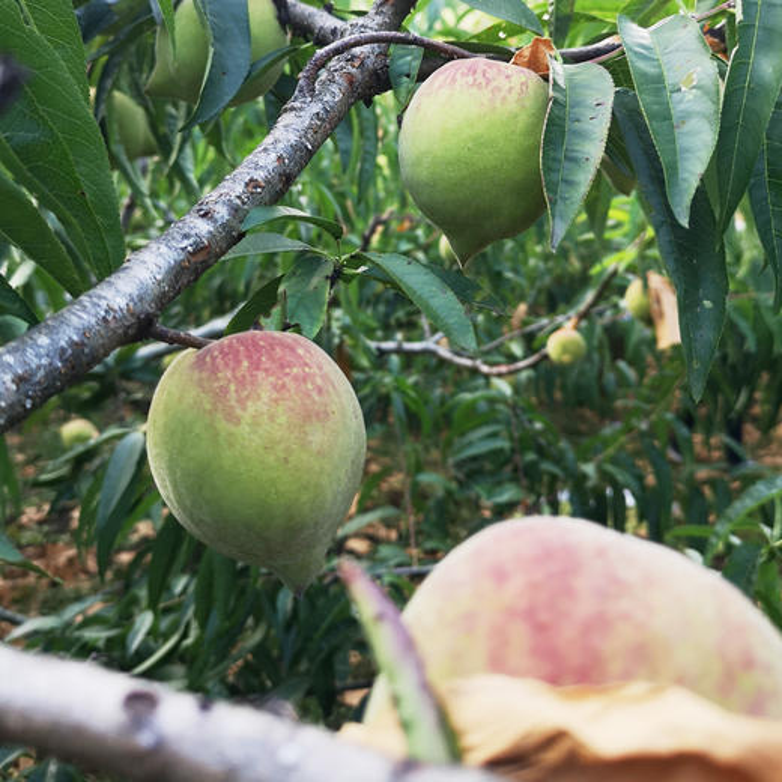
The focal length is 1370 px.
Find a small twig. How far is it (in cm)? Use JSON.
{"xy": [372, 39], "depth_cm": 50.5}
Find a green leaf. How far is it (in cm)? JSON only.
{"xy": [680, 247], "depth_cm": 48.1}
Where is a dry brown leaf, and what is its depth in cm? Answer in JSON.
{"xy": [663, 310], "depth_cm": 98.9}
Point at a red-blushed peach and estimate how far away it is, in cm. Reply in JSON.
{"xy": [259, 448], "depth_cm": 45.1}
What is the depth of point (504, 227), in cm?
51.1
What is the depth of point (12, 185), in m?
0.436
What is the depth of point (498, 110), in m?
0.491
